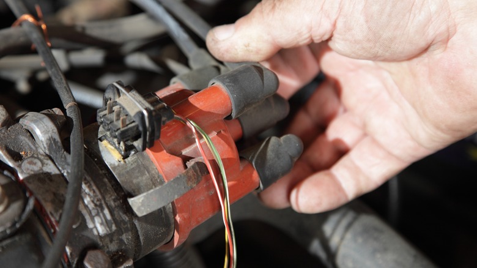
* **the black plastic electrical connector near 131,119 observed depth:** 0.29 metres
